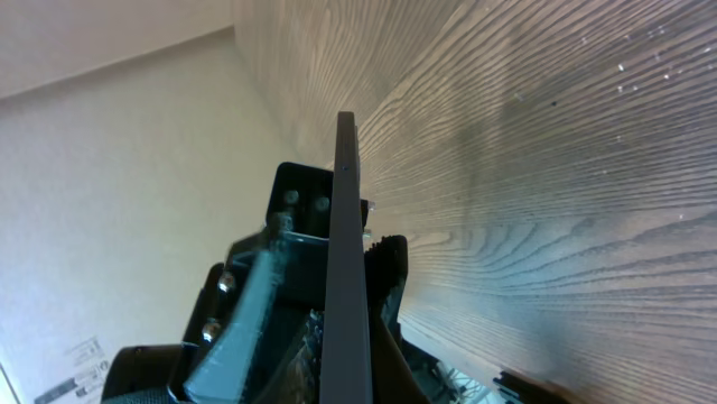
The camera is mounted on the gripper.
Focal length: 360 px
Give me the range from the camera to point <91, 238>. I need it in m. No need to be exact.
0.74m
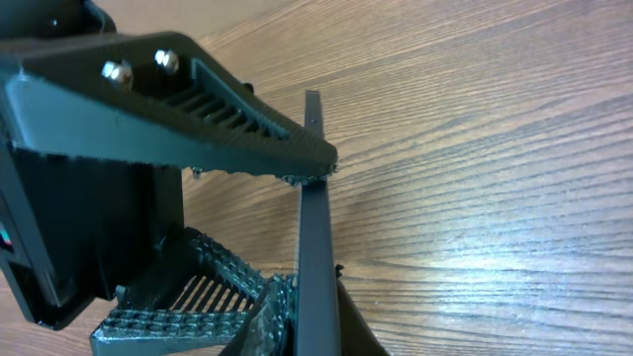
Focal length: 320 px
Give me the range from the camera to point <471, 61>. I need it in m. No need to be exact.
0.30m
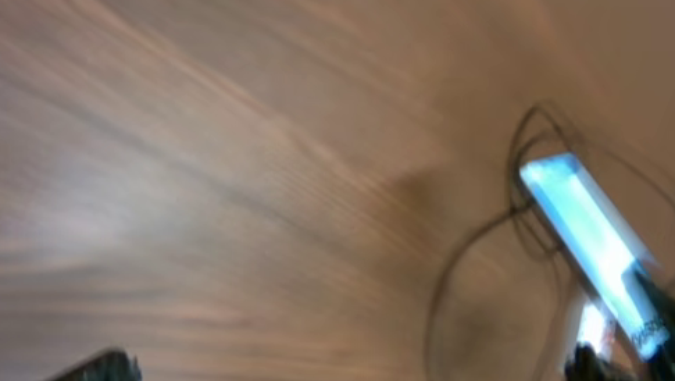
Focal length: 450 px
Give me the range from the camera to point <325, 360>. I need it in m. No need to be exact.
0.40m
